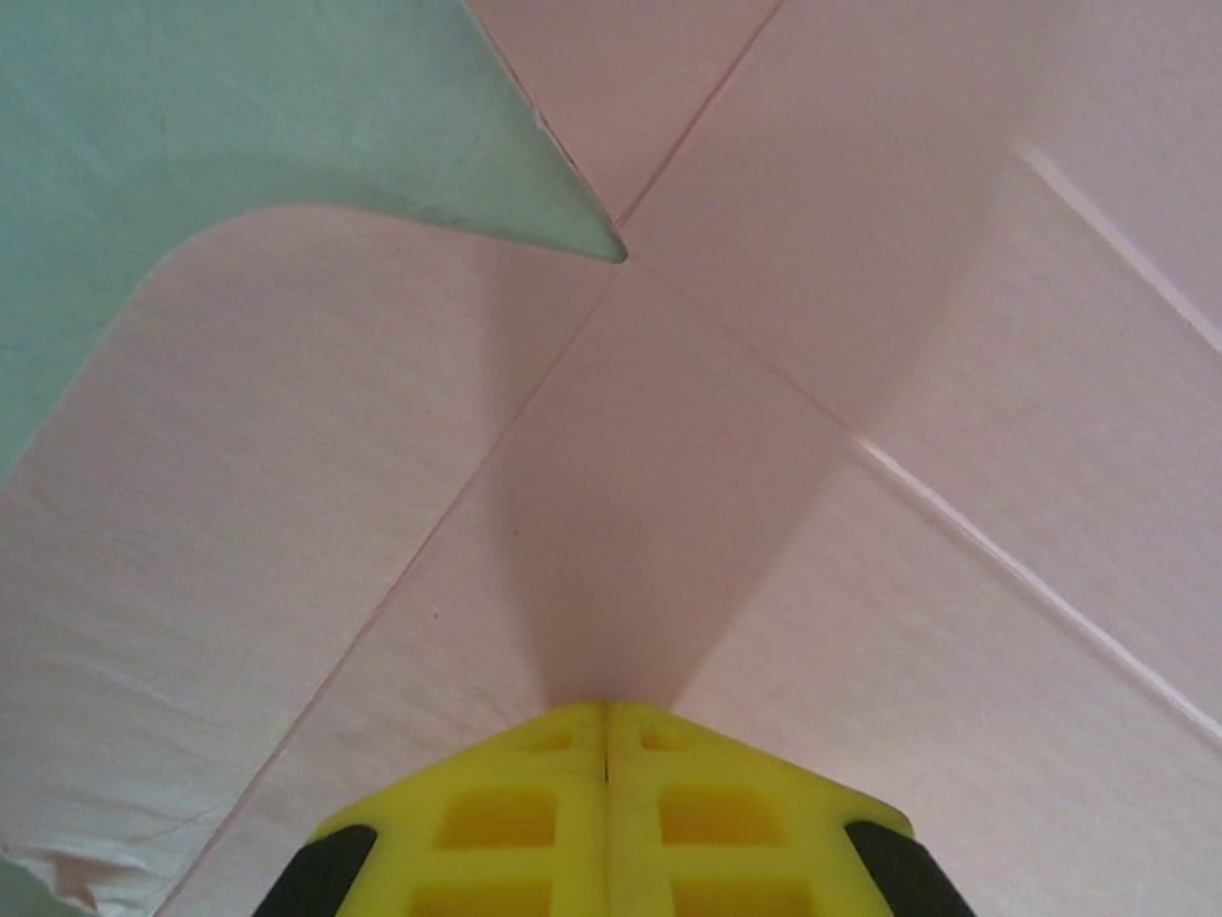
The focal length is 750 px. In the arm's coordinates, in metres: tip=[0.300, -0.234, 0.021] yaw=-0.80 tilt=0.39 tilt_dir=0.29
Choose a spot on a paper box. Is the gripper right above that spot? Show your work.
Paper box: pixel (821, 480)
Going straight down, the gripper lands at: (602, 735)
Gap right in the picture: about 0.027 m
Gap up in the picture: about 0.032 m
Picture right, in the arm's axes = (cos(yaw), sin(yaw)) = (cos(-0.80), sin(-0.80)) = (0.697, -0.717)
Picture up, in the arm's axes = (-sin(yaw), cos(yaw)) = (0.717, 0.697)
Move = gap right * picture right + gap up * picture up = 0.027 * (0.697, -0.717) + 0.032 * (0.717, 0.697) = (0.042, 0.003) m
New position = tip + move = (0.300, -0.234) + (0.042, 0.003) = (0.342, -0.231) m
Length of the move = sqrt(0.042^2 + 0.003^2) = 0.042 m
Lined up (within 0.02 m)? 0.042 >= 0.02, so no
